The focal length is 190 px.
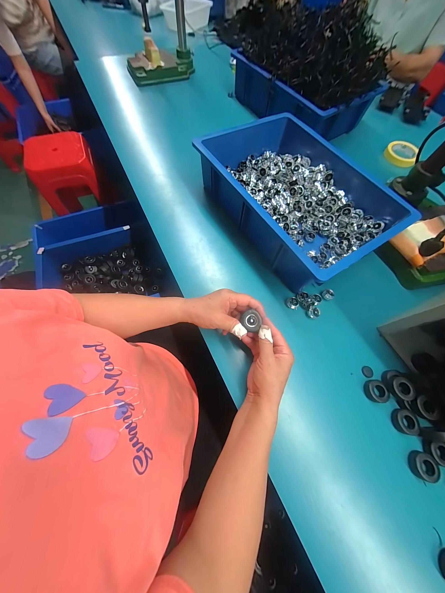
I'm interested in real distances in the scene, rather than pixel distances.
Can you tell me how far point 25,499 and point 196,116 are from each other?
1.26m

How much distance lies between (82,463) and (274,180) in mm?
631

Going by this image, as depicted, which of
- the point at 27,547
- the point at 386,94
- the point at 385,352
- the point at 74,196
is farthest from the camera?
the point at 74,196

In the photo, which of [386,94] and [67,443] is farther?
[386,94]

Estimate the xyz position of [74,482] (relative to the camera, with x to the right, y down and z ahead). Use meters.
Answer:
(-0.112, 0.141, 0.144)

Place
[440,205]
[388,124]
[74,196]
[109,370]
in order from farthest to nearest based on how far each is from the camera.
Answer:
[74,196] > [388,124] > [440,205] > [109,370]

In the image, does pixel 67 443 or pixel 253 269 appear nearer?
pixel 67 443

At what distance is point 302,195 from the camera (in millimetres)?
517

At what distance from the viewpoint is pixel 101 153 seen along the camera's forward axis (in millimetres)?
1496

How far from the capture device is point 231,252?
0.46m

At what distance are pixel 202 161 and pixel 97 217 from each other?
994 millimetres

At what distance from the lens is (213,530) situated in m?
0.22

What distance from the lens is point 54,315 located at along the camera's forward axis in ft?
0.76

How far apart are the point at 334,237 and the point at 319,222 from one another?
0.05 metres

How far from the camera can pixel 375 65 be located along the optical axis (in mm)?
632

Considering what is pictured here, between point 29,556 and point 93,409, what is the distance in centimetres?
8.7

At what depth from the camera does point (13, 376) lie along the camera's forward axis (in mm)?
154

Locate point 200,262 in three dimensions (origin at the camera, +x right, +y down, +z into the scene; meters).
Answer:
(-0.052, -0.081, 0.448)

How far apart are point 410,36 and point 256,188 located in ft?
4.78

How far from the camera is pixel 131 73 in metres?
0.88

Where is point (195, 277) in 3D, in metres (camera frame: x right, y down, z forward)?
(-0.060, -0.041, 0.423)

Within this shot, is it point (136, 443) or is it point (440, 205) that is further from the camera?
point (440, 205)

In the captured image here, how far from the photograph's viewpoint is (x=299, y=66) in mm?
612
